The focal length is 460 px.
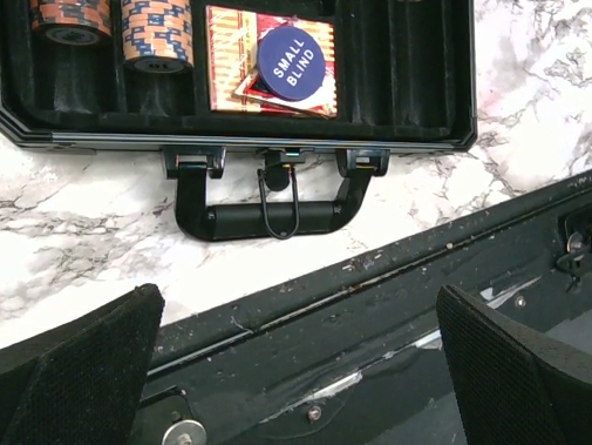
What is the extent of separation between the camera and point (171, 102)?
300mm

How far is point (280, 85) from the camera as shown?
0.974 ft

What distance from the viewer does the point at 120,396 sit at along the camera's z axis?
12.0 cm

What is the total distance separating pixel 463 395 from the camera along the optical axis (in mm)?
121

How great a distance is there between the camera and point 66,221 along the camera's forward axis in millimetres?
287

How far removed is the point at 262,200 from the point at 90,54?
0.134 metres

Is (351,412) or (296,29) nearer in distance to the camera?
(296,29)

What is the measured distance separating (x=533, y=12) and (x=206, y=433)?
0.491 metres

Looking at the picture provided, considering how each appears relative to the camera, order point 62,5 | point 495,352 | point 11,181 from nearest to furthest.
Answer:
point 495,352
point 62,5
point 11,181

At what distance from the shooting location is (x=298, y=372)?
0.352 m

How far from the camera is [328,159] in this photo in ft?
1.185

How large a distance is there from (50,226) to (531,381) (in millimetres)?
279

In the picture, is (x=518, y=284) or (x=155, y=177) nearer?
(x=155, y=177)

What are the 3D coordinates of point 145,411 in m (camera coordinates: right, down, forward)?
(-0.098, 0.123, 0.299)

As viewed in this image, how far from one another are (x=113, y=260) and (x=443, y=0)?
1.032 feet

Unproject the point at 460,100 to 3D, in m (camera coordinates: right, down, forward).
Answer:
(0.131, -0.097, 0.362)

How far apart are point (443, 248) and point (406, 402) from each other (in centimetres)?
14.1

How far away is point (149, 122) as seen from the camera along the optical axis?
0.871 feet

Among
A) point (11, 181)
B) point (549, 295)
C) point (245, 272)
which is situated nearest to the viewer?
point (11, 181)

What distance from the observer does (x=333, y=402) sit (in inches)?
14.24

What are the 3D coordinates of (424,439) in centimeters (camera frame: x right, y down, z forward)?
(11.6, 19.5, 40.0)

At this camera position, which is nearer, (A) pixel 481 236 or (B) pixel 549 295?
(A) pixel 481 236

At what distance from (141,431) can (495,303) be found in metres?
0.328
